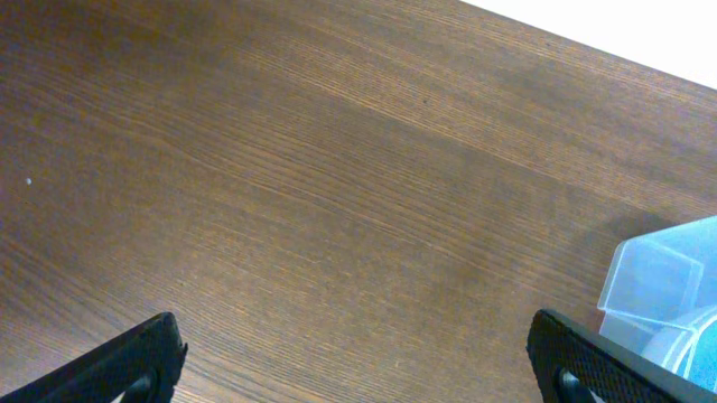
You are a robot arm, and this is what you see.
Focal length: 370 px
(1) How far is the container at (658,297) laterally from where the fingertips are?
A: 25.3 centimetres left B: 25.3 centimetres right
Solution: B: 25.3 centimetres right
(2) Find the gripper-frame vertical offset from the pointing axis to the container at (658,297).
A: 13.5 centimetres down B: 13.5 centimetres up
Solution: A: 13.5 centimetres down
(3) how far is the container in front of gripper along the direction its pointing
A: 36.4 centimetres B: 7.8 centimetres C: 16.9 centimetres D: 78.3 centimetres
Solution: C: 16.9 centimetres
